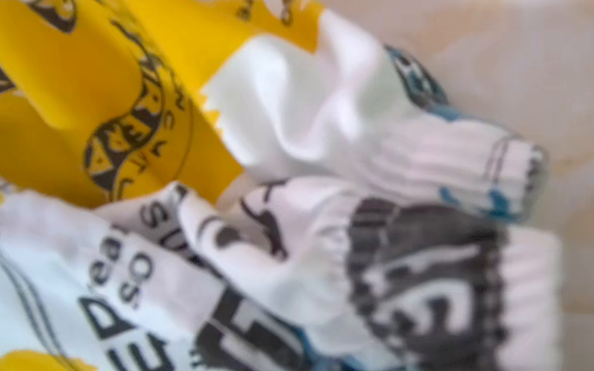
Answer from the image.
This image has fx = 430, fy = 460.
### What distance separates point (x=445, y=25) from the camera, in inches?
3.3 in

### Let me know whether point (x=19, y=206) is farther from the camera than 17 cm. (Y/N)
N

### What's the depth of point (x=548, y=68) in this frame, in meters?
0.073 m

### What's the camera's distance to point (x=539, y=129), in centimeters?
7.4 cm

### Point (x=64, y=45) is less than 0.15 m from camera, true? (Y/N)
Y

